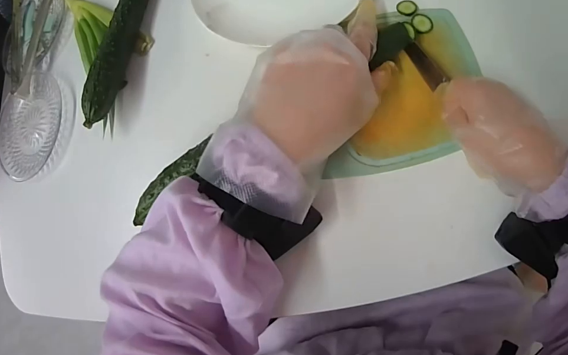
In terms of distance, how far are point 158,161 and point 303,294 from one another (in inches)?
7.75

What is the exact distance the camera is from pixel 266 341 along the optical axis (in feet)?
1.494

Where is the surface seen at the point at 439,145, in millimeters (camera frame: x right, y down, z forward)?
(134, -25, 295)

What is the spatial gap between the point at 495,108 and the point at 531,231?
0.331 feet

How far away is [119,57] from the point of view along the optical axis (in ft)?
1.119

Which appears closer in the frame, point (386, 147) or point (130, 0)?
point (386, 147)

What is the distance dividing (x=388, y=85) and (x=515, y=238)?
0.167m

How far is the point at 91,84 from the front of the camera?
0.327m

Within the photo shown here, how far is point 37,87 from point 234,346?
1.351 feet

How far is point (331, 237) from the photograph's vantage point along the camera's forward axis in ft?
1.005

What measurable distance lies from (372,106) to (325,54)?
0.054 meters

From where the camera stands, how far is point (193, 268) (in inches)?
9.88

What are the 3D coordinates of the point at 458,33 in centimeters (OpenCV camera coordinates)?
(17.0, -13.7, 30.5)

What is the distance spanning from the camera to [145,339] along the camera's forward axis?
0.235 m

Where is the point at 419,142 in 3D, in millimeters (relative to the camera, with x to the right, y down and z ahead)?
(117, -28, 298)

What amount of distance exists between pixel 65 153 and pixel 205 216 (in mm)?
265

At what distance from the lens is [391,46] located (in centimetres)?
28.8

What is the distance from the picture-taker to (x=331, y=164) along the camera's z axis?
0.313 metres

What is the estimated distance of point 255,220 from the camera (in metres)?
0.253
